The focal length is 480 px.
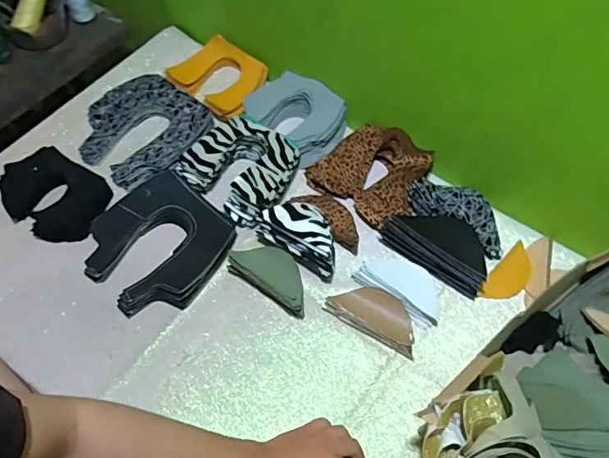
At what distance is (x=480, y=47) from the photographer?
24.13 inches

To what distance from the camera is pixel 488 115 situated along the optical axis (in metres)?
0.650

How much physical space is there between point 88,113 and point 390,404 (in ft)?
2.114

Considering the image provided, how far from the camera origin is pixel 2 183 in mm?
693

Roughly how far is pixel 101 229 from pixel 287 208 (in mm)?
274

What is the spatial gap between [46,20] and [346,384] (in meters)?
0.818

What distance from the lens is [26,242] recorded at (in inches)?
26.60

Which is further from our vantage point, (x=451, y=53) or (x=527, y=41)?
(x=451, y=53)

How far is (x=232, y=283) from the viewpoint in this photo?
0.647 metres

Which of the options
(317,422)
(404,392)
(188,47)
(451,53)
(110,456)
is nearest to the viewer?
(110,456)

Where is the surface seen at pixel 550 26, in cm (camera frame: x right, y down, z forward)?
(25.8, -21.0, 55.3)

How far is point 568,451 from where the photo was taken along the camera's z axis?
1.657 ft

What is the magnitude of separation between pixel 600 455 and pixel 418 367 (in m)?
0.201

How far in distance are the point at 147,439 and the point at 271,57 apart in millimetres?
633

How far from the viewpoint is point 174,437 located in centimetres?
41.1

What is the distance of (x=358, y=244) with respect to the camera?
67.7 centimetres

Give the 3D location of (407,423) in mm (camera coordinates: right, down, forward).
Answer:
(121, 231, 553)

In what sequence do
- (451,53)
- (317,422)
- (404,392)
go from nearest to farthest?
(317,422)
(404,392)
(451,53)

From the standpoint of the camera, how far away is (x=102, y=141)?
2.522 feet

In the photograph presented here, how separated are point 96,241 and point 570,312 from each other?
63.2cm

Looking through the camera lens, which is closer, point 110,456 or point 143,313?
point 110,456

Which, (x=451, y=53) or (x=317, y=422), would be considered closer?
(x=317, y=422)

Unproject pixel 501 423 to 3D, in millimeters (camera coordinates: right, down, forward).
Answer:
(180, 181, 434)
